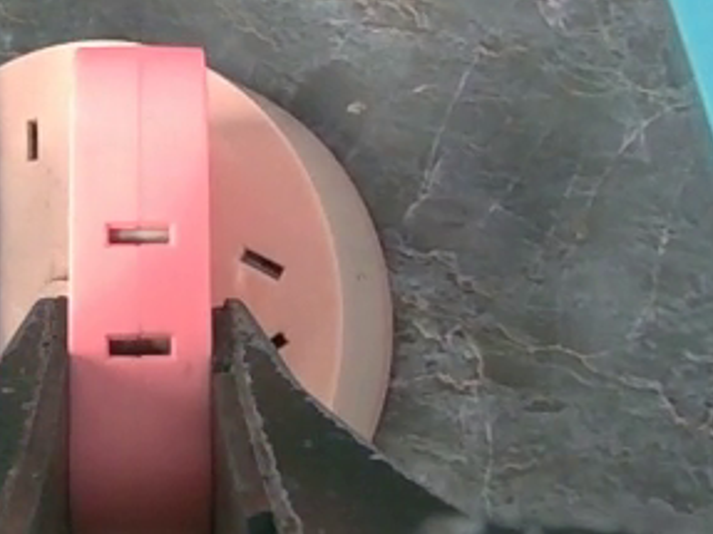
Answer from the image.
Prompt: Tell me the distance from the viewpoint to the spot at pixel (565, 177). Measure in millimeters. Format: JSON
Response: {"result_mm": 190}

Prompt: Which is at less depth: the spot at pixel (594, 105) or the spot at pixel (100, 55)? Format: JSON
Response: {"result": "spot at pixel (100, 55)"}

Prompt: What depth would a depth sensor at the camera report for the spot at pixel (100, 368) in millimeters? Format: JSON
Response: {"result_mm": 118}

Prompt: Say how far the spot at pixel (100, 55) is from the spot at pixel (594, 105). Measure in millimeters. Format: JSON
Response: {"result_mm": 95}

